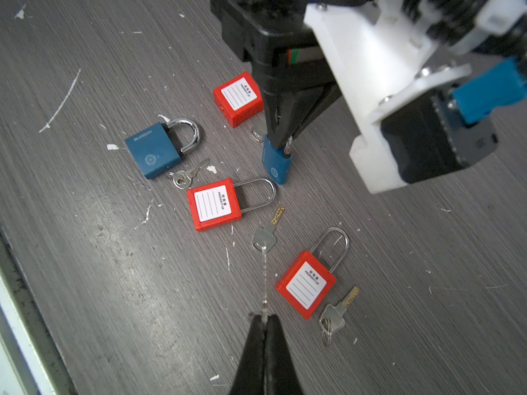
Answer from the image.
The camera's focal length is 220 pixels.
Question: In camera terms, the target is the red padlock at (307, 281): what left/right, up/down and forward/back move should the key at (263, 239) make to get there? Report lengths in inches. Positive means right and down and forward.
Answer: 1.6, 1.3, -0.8

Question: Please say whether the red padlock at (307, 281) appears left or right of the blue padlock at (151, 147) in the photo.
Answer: right

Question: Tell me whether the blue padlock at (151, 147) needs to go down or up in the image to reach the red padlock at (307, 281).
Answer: down

